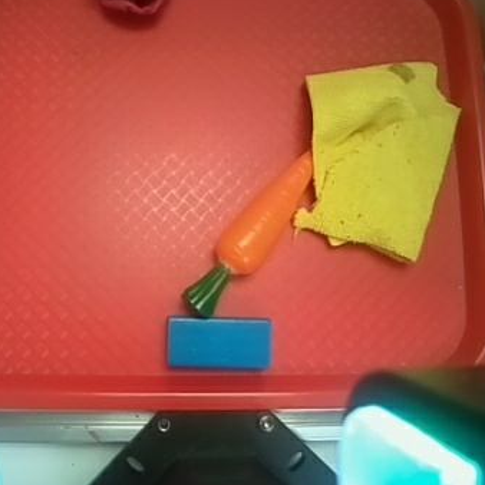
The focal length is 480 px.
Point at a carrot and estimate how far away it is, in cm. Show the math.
Position in the image: (247, 243)
Edge pixels: (199, 313), (308, 150)
Span in pixels = √((308 − 199)² + (313 − 150)²) = 196 px
Real span ≈ 11.8 cm
Distance = focal length × real span / span in pixels = 480 × 11.8 / 196 = 28.9 cm
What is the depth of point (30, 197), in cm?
29.3
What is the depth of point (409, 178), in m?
0.28
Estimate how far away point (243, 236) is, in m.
0.27
